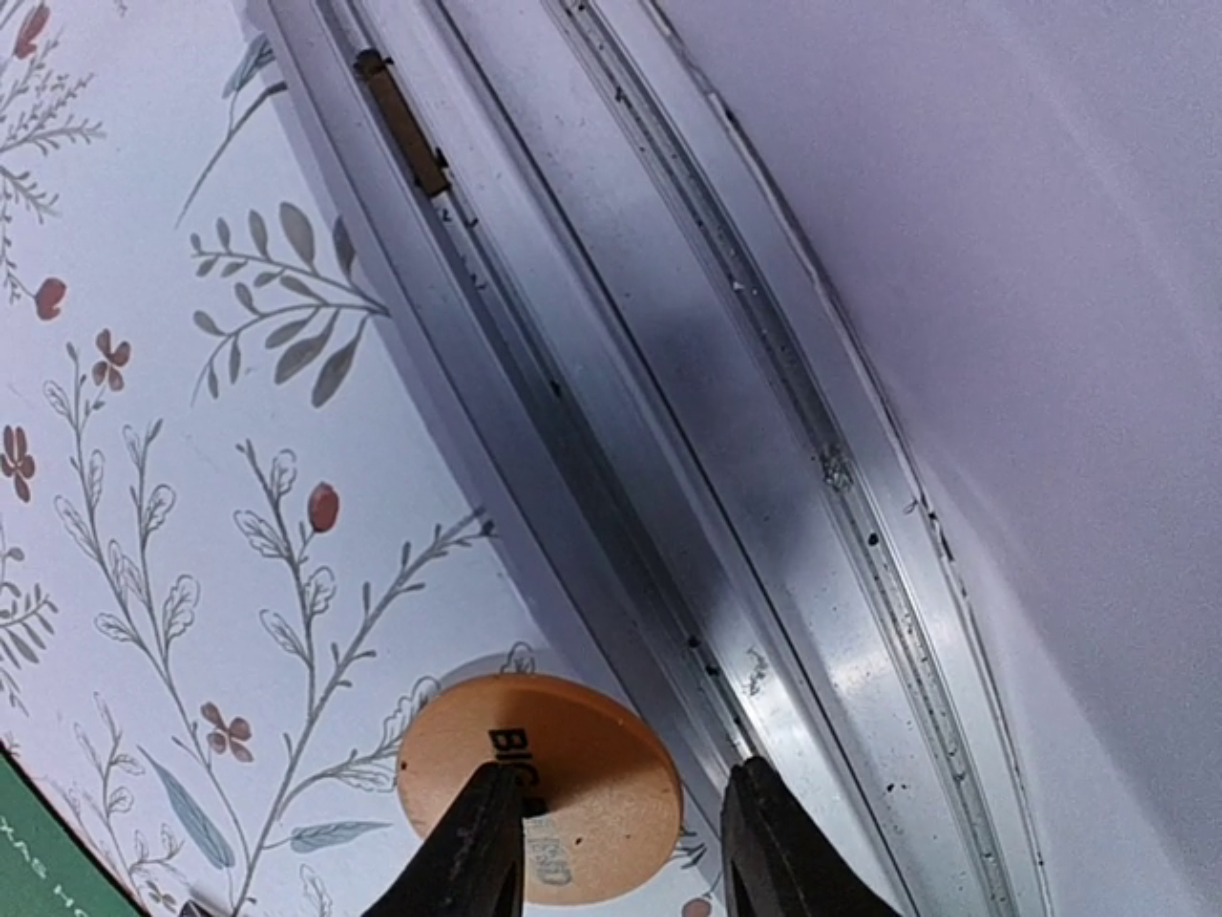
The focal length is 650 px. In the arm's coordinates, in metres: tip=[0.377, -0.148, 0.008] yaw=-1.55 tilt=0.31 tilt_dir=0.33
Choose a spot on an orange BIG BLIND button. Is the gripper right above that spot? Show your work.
Orange BIG BLIND button: pixel (596, 772)
Spot straight below the gripper: (622, 788)
Gap right in the image: about -0.004 m
Gap up in the image: about 0.005 m
Image right, in the arm's axes = (cos(yaw), sin(yaw)) = (cos(-1.55), sin(-1.55)) = (0.021, -1.000)
Image up, in the arm's axes = (-sin(yaw), cos(yaw)) = (1.000, 0.021)
Move = gap right * image right + gap up * image up = -0.004 * (0.021, -1.000) + 0.005 * (1.000, 0.021) = (0.005, 0.004) m
Goal = tip + move = (0.377, -0.148) + (0.005, 0.004) = (0.382, -0.144) m
Length of the move = sqrt(0.005^2 + 0.004^2) = 0.006 m
Lined up (within 0.02 m)? 0.006 < 0.02, so yes
